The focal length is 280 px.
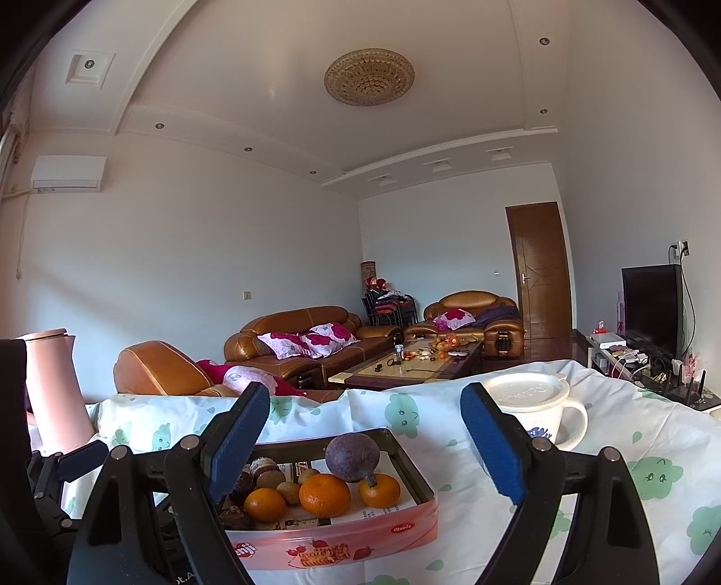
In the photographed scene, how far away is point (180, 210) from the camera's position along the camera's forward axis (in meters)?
2.188

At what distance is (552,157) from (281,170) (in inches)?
161.66

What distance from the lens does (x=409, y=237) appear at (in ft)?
14.887

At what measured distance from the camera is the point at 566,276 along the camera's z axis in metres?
3.372

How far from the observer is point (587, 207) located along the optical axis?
2.310 meters

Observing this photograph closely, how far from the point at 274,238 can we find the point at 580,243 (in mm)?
4085

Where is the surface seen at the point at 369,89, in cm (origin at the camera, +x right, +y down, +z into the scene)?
(4.6, -186.2, 178.4)

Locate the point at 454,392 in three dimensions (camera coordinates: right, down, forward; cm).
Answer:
(12.4, 11.2, 35.3)

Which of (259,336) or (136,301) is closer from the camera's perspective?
(136,301)

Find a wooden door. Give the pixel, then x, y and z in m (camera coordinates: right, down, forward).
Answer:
[539,270], at (2.676, -0.604, 3.591)

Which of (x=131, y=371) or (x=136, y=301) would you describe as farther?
(x=136, y=301)

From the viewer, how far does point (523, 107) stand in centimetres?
209.9

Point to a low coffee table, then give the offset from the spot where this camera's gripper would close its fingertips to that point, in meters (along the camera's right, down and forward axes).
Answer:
(416, 364), offset (0.354, 0.331, 1.706)

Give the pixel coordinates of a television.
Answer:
(651, 306)

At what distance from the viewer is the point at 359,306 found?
15.253 feet

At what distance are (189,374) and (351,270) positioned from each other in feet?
12.022

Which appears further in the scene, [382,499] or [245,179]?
[245,179]

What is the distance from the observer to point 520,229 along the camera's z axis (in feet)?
12.050

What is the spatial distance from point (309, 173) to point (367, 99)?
1.946 m

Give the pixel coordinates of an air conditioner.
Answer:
(68, 173)

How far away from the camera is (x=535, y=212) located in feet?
11.549
